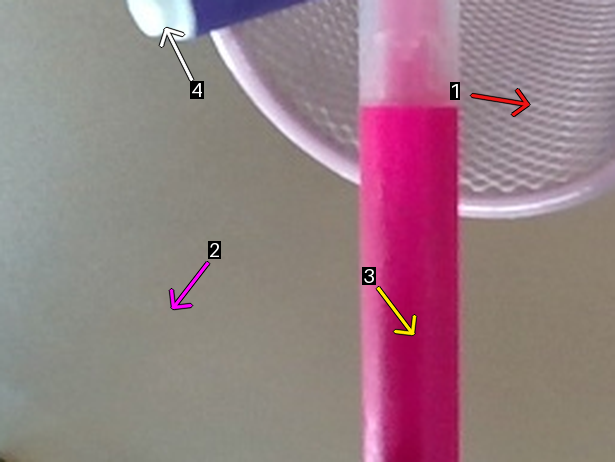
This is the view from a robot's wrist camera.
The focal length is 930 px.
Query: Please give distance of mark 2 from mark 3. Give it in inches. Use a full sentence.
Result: Between mark 2 and mark 3, the distance is 12.0 in.
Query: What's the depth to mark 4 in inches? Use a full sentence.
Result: The camera is separated from mark 4 by 6.0 in.
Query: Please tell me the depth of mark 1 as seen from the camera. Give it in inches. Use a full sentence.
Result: Mark 1 sits 7.3 in from the camera.
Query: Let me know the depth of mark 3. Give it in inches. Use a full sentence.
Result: Mark 3 is at a depth of 5.1 in.
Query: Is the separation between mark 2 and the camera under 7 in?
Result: no
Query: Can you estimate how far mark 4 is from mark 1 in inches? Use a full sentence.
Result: Taking depth into account, mark 1 and mark 4 are 2.9 in apart.
